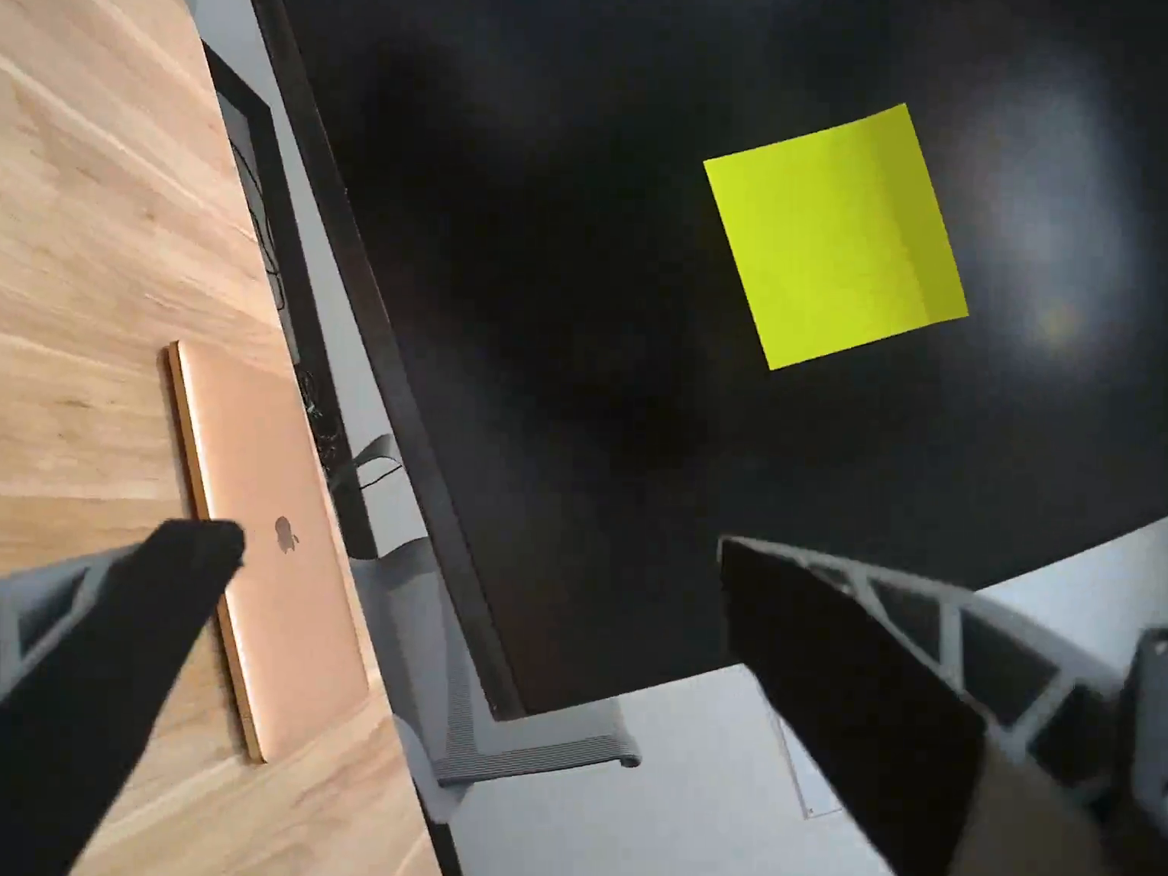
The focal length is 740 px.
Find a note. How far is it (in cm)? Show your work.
Location: (843, 256)
Edge pixels: (807, 135), (867, 342)
Apparent size = √((867 − 807)² + (342 − 135)²) = 216 px
Real size ≈ 7.7 cm
Depth = focal length × real size / apparent size = 740 × 7.7 / 216 = 26.4 cm
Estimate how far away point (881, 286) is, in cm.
25.2
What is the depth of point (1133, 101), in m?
0.228
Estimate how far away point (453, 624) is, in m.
1.315
